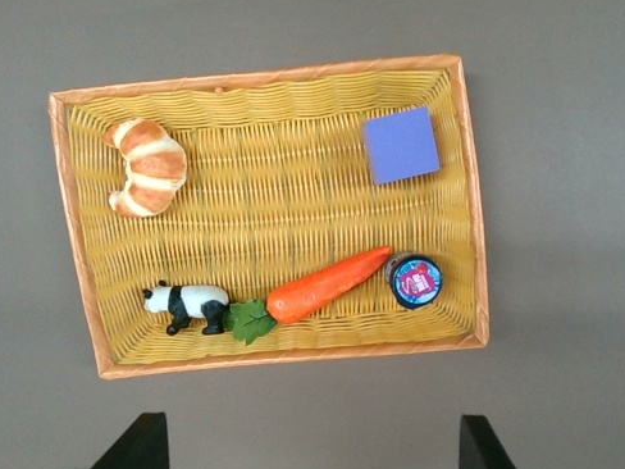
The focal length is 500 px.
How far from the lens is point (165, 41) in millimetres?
543

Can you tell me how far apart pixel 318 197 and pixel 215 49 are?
190 mm

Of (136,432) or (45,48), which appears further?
(45,48)

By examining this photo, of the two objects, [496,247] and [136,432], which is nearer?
[136,432]

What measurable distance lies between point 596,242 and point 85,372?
58.6 cm

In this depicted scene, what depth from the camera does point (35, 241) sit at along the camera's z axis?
563 mm

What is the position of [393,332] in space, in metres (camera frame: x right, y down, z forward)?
(0.085, 0.102, 0.510)

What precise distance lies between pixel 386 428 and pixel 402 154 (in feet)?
1.000

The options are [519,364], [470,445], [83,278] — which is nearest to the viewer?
[470,445]

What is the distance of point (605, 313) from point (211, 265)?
437 mm

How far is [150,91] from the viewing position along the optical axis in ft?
1.597

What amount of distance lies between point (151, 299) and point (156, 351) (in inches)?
2.16

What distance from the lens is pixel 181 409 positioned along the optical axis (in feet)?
1.842

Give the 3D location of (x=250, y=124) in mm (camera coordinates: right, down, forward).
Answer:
(-65, -116, 537)

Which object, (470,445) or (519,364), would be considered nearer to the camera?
(470,445)

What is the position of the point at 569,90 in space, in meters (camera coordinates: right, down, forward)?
(0.273, -0.153, 0.515)

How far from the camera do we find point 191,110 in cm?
51.3

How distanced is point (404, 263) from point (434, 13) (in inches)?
10.64

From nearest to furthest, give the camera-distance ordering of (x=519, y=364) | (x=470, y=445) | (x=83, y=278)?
(x=470, y=445), (x=83, y=278), (x=519, y=364)

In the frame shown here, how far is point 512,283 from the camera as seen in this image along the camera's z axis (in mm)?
530

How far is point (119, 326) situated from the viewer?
0.529 m

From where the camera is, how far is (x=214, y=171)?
542 mm

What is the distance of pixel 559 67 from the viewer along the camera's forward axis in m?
0.514
